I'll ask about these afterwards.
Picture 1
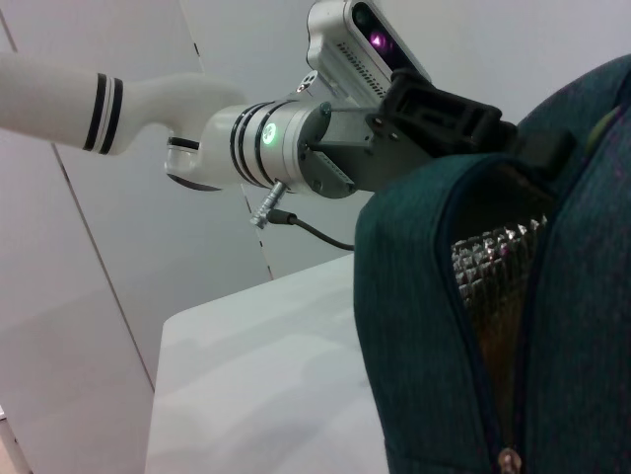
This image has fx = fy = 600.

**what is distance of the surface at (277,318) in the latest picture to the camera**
Approximately 2.0 ft

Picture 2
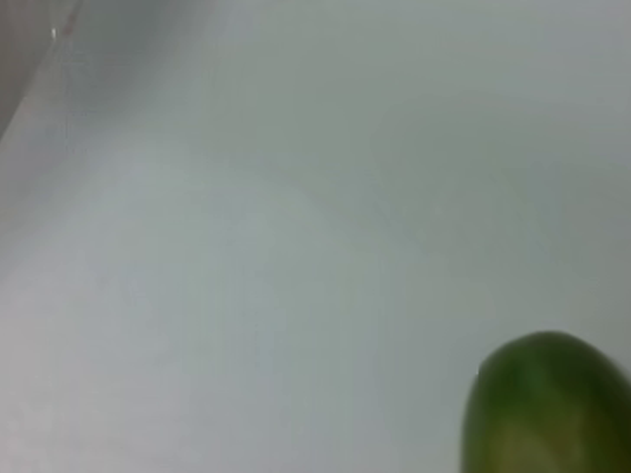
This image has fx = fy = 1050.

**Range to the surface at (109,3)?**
Approximately 0.8 ft

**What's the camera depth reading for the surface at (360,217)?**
Approximately 0.7 ft

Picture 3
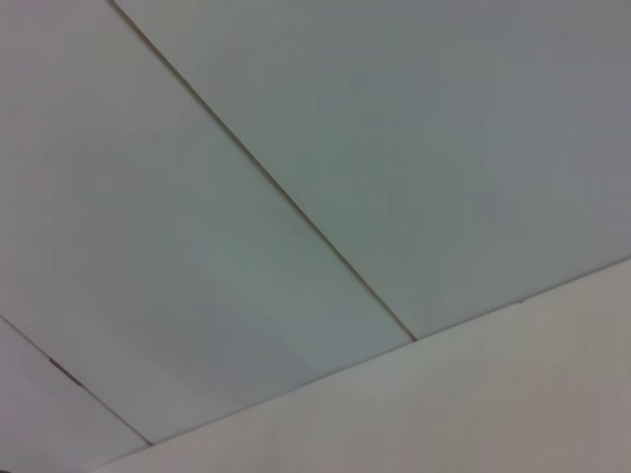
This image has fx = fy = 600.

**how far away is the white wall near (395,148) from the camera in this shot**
Approximately 1.2 ft

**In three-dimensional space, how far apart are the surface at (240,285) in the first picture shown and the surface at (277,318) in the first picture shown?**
Approximately 3.2 ft

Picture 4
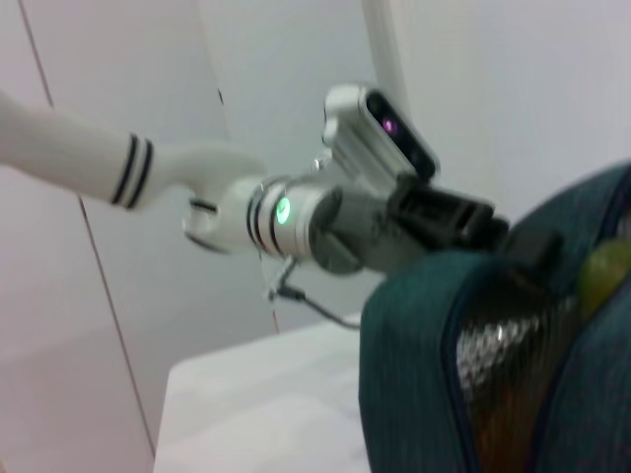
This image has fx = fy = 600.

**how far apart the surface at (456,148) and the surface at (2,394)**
Approximately 3.9 ft

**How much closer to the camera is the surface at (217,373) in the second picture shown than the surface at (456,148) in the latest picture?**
3.1 ft

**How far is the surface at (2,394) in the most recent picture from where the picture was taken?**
Approximately 4.7 ft

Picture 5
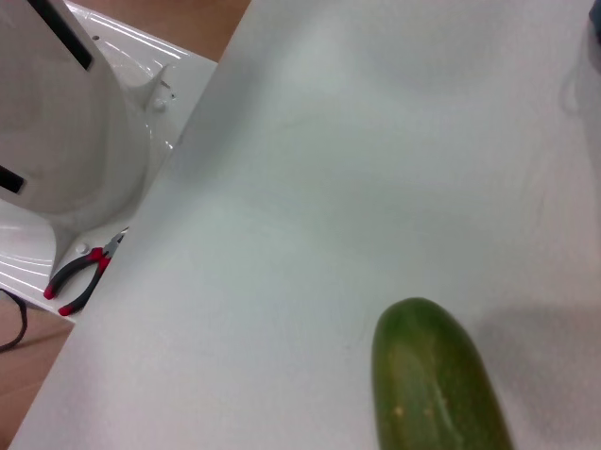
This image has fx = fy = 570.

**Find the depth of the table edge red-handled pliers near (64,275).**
Approximately 2.4 ft

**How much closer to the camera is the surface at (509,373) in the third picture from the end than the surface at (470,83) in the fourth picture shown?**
2.1 ft

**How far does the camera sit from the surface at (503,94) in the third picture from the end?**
Approximately 1.1 ft

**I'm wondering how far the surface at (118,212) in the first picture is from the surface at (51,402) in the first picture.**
Approximately 1.6 ft

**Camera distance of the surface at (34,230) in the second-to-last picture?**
Approximately 4.7 ft

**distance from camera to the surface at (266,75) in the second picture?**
Approximately 0.8 ft

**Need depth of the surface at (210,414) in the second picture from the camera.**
Approximately 0.7 ft

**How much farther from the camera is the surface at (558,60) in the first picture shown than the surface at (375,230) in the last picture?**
1.7 ft

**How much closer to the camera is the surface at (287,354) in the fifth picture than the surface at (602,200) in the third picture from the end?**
0.4 ft

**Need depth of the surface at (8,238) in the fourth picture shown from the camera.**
Approximately 4.7 ft

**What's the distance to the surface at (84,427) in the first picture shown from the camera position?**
Approximately 5.0 ft

